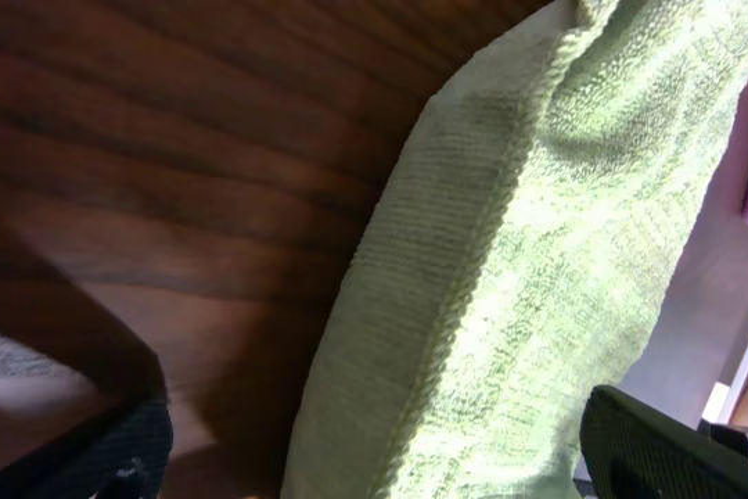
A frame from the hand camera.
sideways alignment to the cloth at pixel column 495, row 313: right by 5 cm
forward distance from fingertips along the tool axis to the cloth at pixel column 495, row 313: 8 cm
